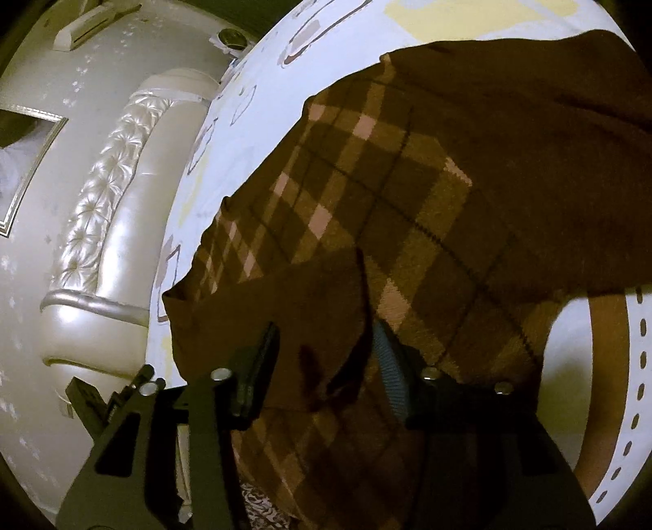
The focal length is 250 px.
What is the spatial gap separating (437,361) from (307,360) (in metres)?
0.07

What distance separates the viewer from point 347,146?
0.16m

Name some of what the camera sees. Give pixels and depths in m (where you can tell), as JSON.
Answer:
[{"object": "sweater", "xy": [408, 196], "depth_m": 0.115}, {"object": "cream tufted headboard", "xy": [102, 212]}]

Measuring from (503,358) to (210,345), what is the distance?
10.57 inches

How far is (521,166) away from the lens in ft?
0.24

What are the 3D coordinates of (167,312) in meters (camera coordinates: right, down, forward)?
(-0.251, 0.078, 0.332)

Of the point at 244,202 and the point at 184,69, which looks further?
the point at 184,69

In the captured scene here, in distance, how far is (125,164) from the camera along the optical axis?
85.7 cm

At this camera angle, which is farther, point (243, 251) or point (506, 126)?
point (243, 251)

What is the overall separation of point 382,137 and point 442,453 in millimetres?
152

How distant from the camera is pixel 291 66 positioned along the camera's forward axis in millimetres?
334

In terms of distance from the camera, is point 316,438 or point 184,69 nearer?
point 316,438

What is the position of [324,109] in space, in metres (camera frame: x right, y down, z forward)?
(-0.002, -0.132, 0.187)

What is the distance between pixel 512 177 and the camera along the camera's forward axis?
7.6 centimetres

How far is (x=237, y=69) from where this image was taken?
1029 millimetres

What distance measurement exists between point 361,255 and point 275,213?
0.10 meters

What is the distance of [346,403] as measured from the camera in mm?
110

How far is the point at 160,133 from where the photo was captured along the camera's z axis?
0.98m
